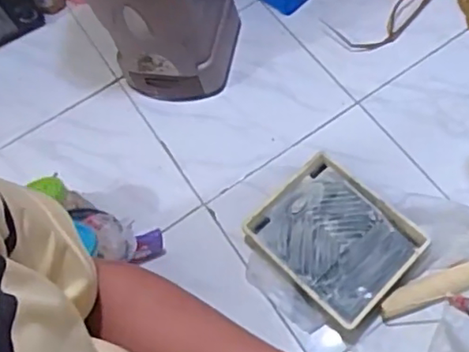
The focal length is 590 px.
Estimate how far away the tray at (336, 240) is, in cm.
140.2
